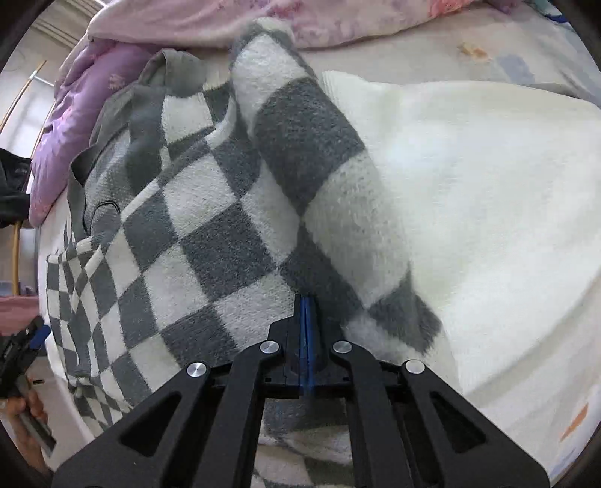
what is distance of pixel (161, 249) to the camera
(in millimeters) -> 135 millimeters
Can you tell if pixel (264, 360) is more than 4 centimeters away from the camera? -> Yes
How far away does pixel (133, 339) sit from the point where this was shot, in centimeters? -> 12.7 centimeters
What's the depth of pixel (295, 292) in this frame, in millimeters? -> 116 millimeters
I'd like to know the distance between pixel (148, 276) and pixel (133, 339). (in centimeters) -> 4.9 centimeters
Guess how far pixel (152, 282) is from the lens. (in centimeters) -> 13.3 centimeters
